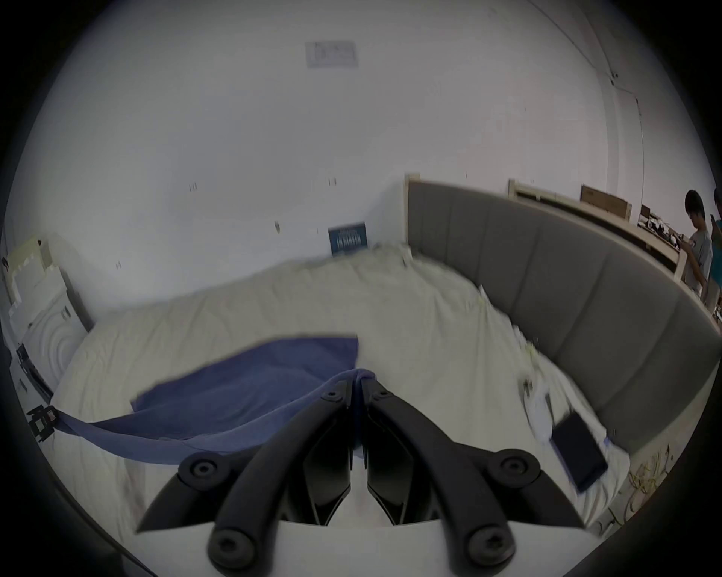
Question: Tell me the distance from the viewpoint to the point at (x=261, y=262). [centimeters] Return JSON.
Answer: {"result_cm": 91.9}

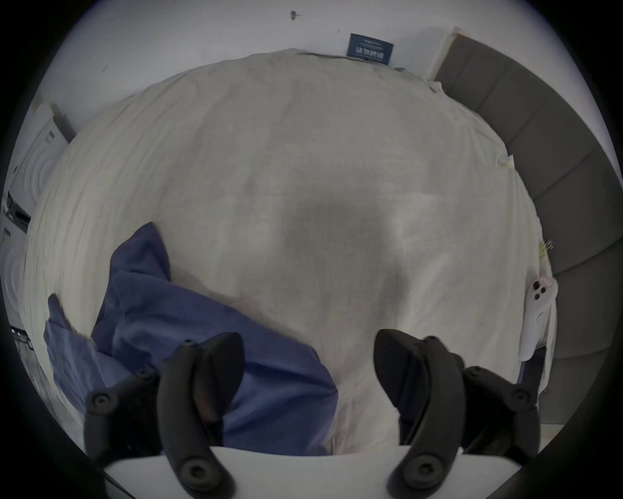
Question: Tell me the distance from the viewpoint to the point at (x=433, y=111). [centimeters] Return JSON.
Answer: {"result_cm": 25.6}

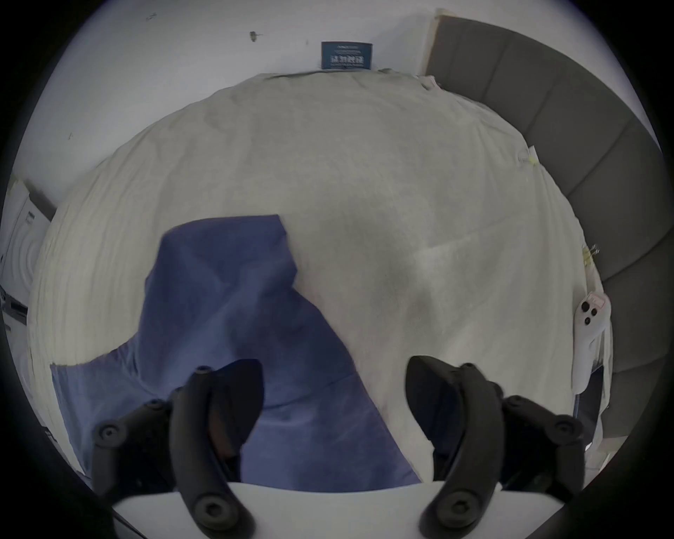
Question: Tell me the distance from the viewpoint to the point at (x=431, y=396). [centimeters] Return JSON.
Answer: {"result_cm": 7.5}

